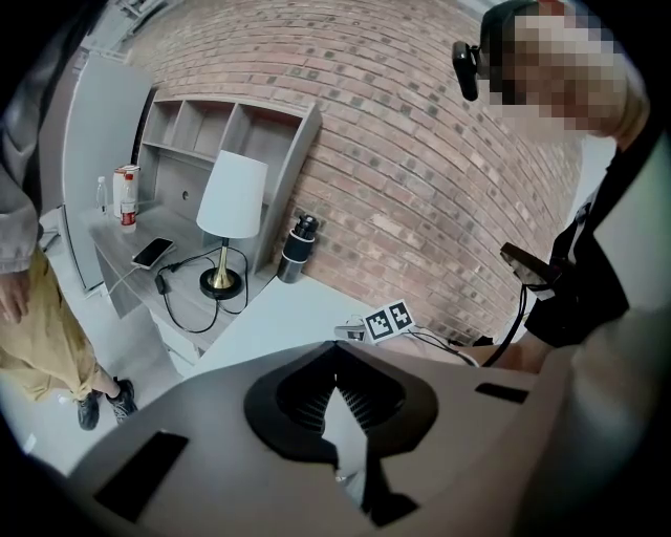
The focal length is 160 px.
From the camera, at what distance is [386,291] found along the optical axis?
26.45 inches

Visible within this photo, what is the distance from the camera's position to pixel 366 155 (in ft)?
1.575

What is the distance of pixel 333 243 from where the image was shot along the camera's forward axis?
62.0 cm

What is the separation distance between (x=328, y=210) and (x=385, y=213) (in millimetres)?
210

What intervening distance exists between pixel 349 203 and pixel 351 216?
0.154 ft

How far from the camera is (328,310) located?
1.840ft

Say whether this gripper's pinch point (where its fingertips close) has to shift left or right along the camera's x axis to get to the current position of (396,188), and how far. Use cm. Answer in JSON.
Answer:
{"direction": "right", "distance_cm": 21.8}

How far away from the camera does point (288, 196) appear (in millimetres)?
545

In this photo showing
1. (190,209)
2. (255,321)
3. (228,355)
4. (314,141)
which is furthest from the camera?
(190,209)

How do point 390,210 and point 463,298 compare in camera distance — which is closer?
point 390,210

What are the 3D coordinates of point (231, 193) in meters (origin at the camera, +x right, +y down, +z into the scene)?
(-0.213, -0.150, 0.282)

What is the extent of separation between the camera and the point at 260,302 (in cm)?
44.8

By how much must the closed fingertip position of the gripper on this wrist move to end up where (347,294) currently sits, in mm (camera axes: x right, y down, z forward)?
(56, 77, 591)

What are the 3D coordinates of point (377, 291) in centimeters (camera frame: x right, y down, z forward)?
(19.6, 11.4, 67.7)

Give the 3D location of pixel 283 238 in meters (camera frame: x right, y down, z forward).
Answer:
(-0.207, -0.111, 0.637)

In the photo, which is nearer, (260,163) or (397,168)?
(260,163)

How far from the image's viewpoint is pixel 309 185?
0.545m

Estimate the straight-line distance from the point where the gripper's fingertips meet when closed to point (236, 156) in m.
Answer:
0.372

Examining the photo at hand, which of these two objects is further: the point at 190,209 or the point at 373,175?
the point at 190,209

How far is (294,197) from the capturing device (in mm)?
569

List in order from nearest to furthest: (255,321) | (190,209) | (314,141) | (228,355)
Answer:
(228,355) < (255,321) < (314,141) < (190,209)

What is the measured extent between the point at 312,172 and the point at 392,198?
0.995 ft

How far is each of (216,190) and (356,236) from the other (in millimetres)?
471

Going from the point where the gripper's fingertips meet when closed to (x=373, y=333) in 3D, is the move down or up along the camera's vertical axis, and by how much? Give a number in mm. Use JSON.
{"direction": "down", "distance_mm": 93}

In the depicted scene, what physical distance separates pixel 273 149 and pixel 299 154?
0.137 m

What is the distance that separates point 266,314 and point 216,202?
0.316m

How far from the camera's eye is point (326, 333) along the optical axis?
468mm
